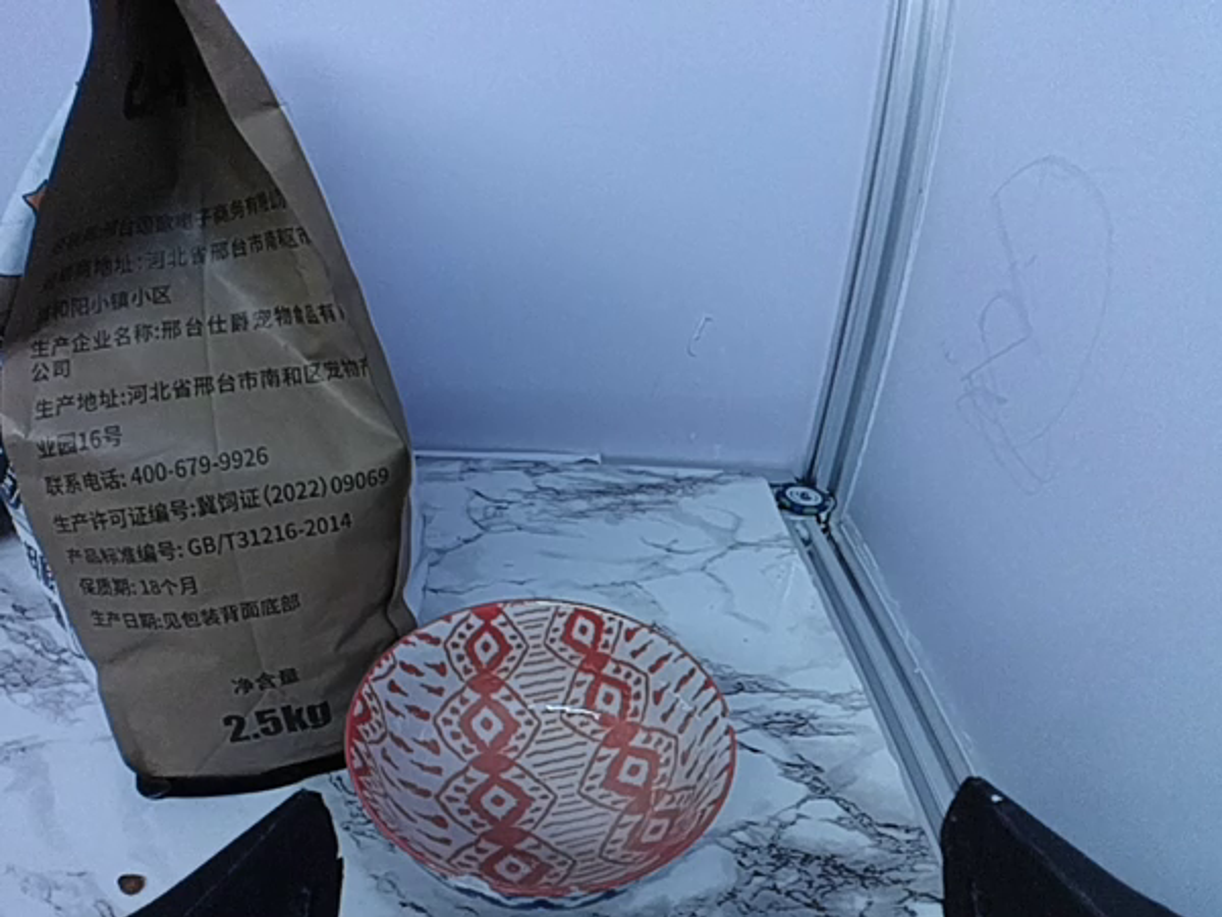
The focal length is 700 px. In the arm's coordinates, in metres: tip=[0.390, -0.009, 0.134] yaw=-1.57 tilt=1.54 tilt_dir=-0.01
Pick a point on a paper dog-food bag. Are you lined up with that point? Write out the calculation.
Paper dog-food bag: at (206, 433)
Going straight down, the gripper lands: below the image
Gap right in the image ≈ -0.119 m
Gap up in the image ≈ 0.097 m
Image right, in the arm's axes = (cos(yaw), sin(yaw)) = (cos(-1.57), sin(-1.57)) = (0.001, -1.000)
Image up, in the arm's axes = (-sin(yaw), cos(yaw)) = (1.000, 0.001)
Move = gap right · image right + gap up · image up = -0.119 · (0.001, -1.000) + 0.097 · (1.000, 0.001) = (0.097, 0.119) m
New position = tip + move = (0.390, -0.009) + (0.097, 0.119) = (0.487, 0.110) m
Length of the move = √(0.097² + 0.119²) = 0.154 m
Lined up (within 0.02 m)? 0.154 ≥ 0.02, so no
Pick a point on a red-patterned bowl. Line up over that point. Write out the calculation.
Red-patterned bowl: at (544, 752)
Going straight down, the gripper lands: below the image
Gap right in the image ≈ -0.022 m
Gap up in the image ≈ 0.113 m
Image right, in the arm's axes = (cos(yaw), sin(yaw)) = (cos(-1.57), sin(-1.57)) = (0.001, -1.000)
Image up, in the arm's axes = (-sin(yaw), cos(yaw)) = (1.000, 0.001)
Move = gap right · image right + gap up · image up = -0.022 · (0.001, -1.000) + 0.113 · (1.000, 0.001) = (0.113, 0.022) m
New position = tip + move = (0.390, -0.009) + (0.113, 0.022) = (0.503, 0.013) m
Length of the move = √(0.113² + 0.022²) = 0.115 m
Lined up to begin with (within 0.02 m)? 0.115 ≥ 0.02, so no
